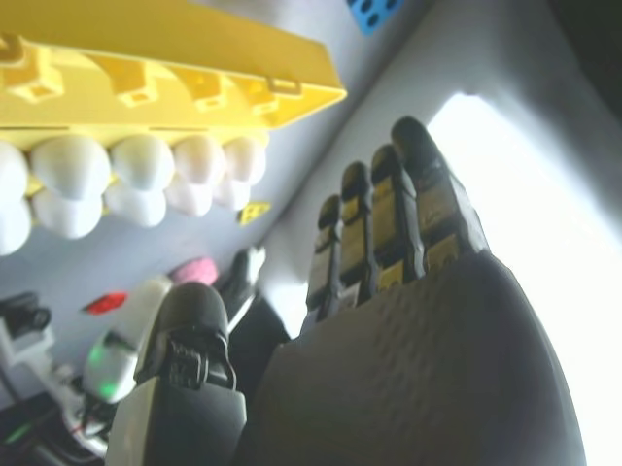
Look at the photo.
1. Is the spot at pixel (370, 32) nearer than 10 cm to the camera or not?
no
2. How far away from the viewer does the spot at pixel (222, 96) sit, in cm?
The camera is 18.2 cm from the spot at pixel (222, 96).
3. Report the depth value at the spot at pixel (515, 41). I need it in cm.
Looks like 27.0 cm.
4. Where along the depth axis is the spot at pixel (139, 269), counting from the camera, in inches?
Estimated at 15.0 in.
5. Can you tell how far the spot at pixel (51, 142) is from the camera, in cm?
The depth is 16.9 cm.
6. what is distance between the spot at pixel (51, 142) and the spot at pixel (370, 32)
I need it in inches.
Approximately 10.0 in.
